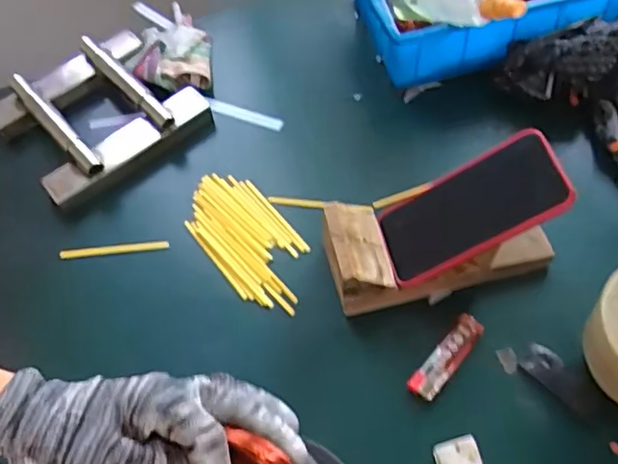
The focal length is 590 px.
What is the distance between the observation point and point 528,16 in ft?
2.084

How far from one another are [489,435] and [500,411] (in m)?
0.023

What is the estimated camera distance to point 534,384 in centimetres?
49.6

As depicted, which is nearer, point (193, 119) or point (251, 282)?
point (251, 282)

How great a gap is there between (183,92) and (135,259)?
0.193 m

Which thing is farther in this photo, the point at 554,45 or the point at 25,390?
the point at 554,45

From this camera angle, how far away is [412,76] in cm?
66.1

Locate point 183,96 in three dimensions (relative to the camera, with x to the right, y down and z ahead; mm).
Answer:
(-140, -152, 656)

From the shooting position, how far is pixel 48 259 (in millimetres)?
614

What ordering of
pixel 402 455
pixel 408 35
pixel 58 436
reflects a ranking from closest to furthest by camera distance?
pixel 58 436 → pixel 402 455 → pixel 408 35

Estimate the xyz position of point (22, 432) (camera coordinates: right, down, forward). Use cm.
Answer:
(-14.9, 10.5, 30.5)

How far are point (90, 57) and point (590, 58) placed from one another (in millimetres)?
545

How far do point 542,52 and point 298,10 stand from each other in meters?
0.319

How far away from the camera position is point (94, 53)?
2.189ft

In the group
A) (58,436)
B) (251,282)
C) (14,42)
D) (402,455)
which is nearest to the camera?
(58,436)

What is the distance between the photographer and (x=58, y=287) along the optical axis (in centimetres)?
62.1

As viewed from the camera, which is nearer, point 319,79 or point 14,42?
point 319,79

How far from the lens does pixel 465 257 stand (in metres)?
0.497

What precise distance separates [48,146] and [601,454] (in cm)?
63.1

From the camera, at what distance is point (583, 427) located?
0.476 meters

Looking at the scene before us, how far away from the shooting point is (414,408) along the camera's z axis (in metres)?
0.496

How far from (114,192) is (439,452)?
1.354 feet

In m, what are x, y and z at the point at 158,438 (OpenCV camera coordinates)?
(-0.081, 0.112, 0.317)
